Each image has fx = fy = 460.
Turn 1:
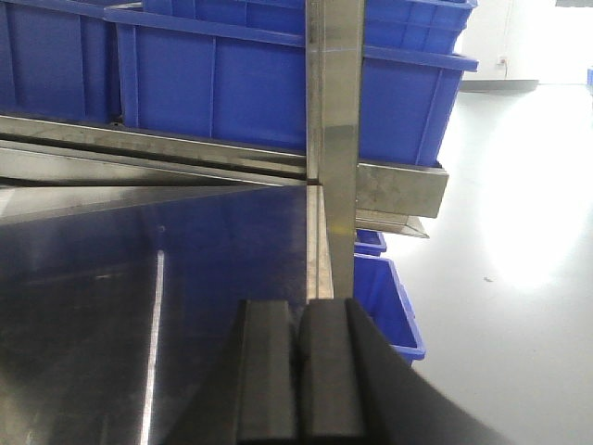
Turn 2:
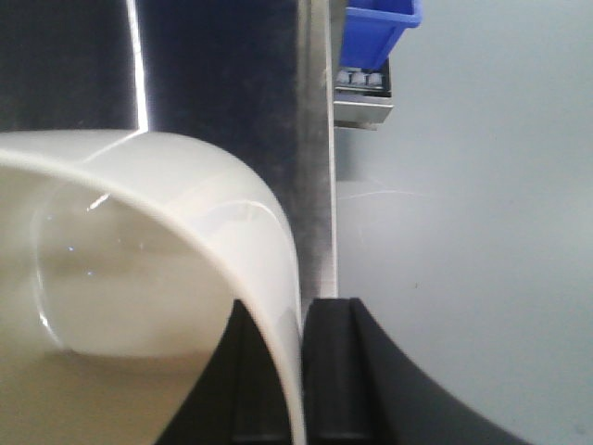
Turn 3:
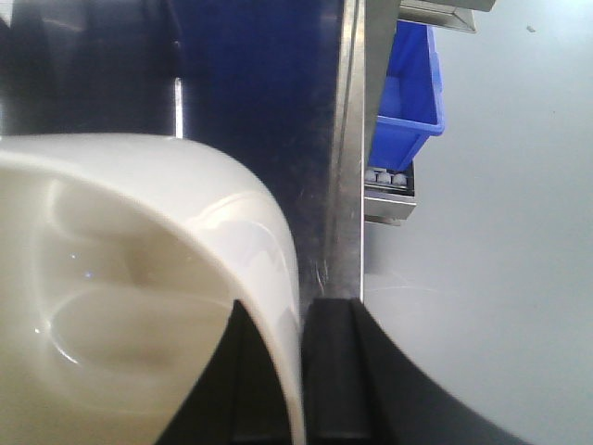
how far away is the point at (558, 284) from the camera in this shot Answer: 1195 mm
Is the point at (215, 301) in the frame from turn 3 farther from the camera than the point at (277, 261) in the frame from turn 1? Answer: no
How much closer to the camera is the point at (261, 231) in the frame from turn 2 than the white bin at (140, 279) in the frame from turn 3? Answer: 56 mm
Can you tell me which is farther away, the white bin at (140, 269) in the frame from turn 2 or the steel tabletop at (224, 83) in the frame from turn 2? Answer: the steel tabletop
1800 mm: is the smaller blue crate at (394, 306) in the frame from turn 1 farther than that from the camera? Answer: no
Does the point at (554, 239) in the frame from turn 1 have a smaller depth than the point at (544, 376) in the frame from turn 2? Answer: no
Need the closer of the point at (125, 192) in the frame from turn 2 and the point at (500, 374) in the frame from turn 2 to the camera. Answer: the point at (125, 192) in the frame from turn 2
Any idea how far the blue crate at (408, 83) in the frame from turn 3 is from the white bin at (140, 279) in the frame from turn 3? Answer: 1133 mm
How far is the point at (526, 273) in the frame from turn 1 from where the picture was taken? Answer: 2059 mm
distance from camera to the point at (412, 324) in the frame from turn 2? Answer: 1054 mm
